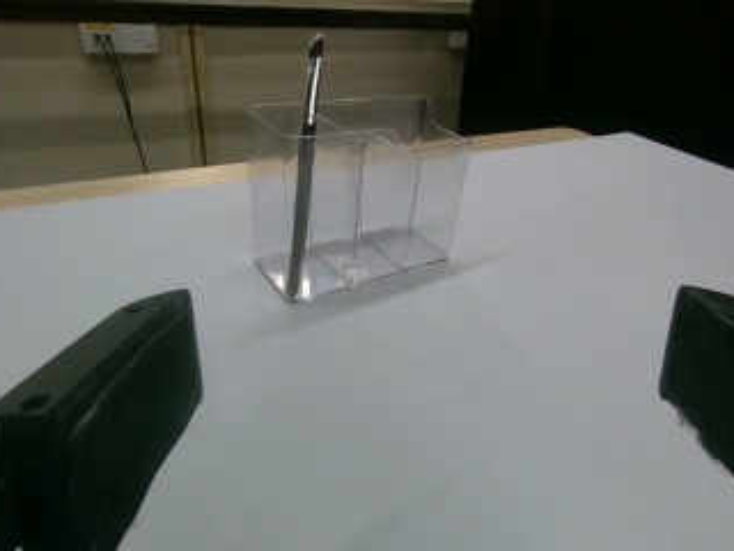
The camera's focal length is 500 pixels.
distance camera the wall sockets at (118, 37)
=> 121.4 cm.
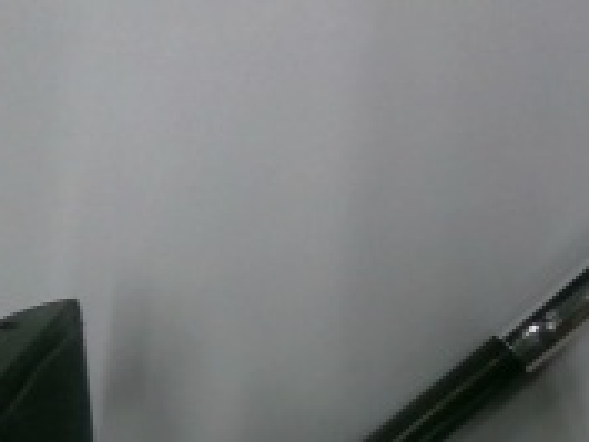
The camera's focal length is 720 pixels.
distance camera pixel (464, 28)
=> 12.3 cm.
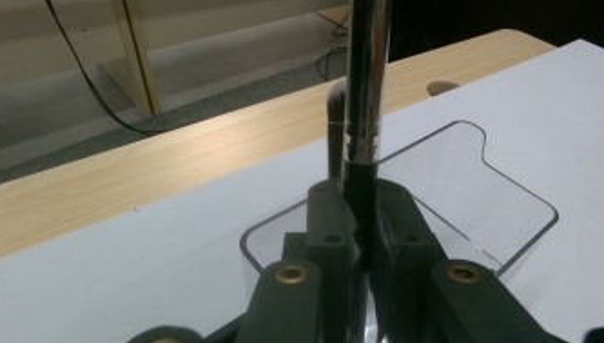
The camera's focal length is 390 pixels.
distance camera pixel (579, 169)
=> 32.4 cm.
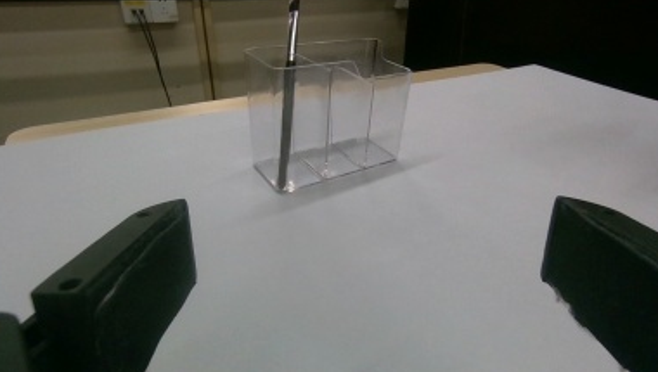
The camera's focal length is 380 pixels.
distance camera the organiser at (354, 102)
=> 29.2 cm.
